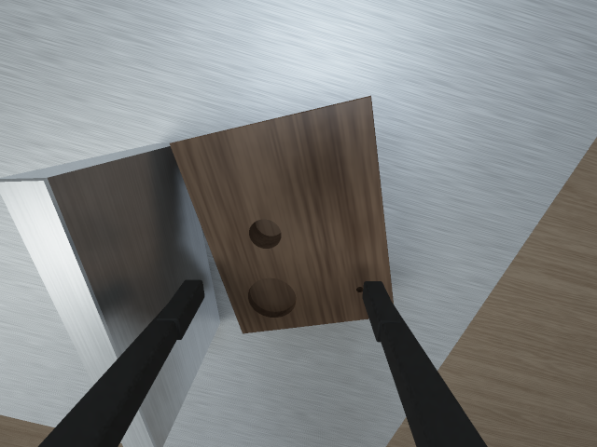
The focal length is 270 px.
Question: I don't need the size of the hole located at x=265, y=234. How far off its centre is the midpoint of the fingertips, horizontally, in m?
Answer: 0.023 metres.

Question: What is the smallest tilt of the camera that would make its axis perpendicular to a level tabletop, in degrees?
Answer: 23°.

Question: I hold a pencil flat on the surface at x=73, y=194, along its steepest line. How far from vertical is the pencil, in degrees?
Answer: 0°.

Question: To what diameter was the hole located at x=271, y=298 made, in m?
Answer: 0.033 metres.

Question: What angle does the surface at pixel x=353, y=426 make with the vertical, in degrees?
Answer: 90°.

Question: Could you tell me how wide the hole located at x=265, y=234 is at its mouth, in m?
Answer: 0.020 metres.

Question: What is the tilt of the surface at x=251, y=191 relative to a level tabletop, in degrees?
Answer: 0°.

